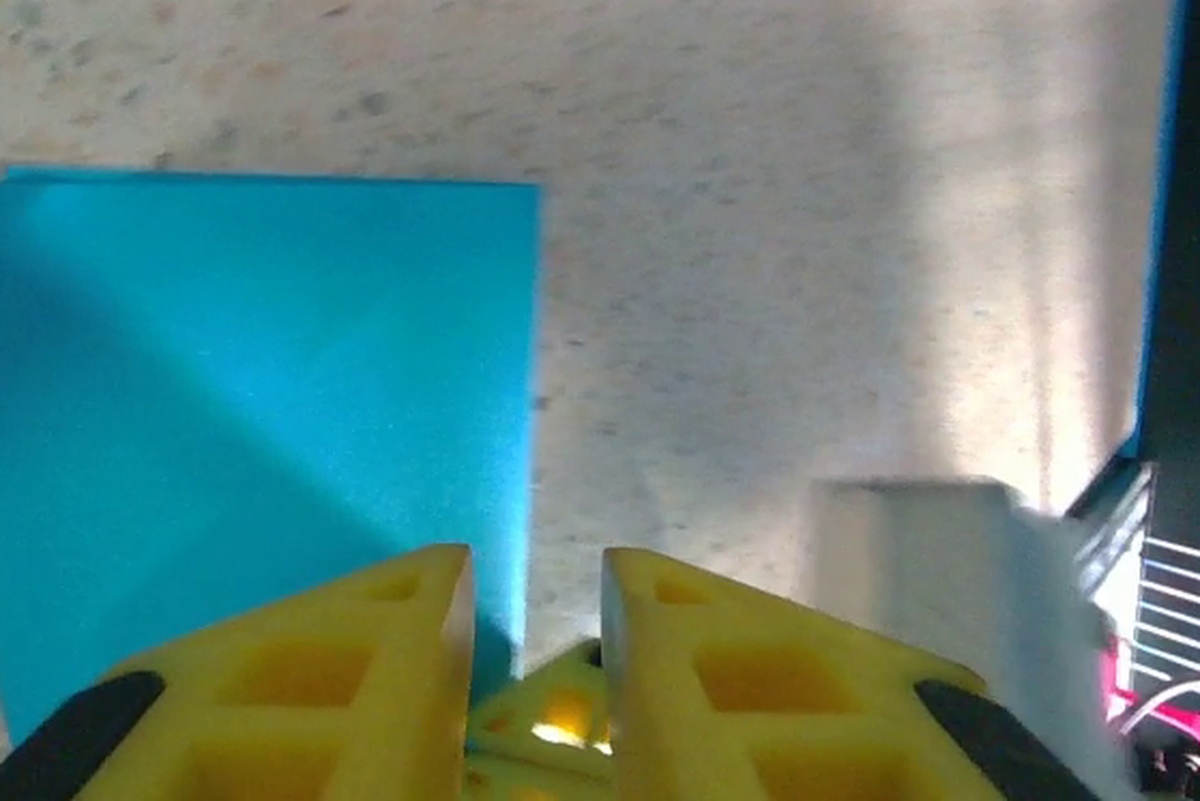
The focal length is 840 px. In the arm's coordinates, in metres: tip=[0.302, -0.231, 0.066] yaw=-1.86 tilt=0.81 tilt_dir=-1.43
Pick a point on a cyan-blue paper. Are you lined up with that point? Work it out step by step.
Cyan-blue paper: at (239, 391)
Going straight down, the gripper lands at: (272, 442)
Gap right in the image ≈ -0.006 m
Gap up in the image ≈ 0.010 m
Image right, in the arm's axes = (cos(yaw), sin(yaw)) = (cos(-1.86), sin(-1.86)) = (-0.285, -0.958)
Image up, in the arm's axes = (-sin(yaw), cos(yaw)) = (0.958, -0.285)
Move = gap right · image right + gap up · image up = -0.006 · (-0.285, -0.958) + 0.010 · (0.958, -0.285) = (0.011, 0.003) m
Goal = tip + move = (0.302, -0.231) + (0.011, 0.003) = (0.313, -0.228) m
Distance to move = √(0.011² + 0.003²) = 0.011 m
Lined up (within 0.02 m)? 0.011 < 0.02, so yes
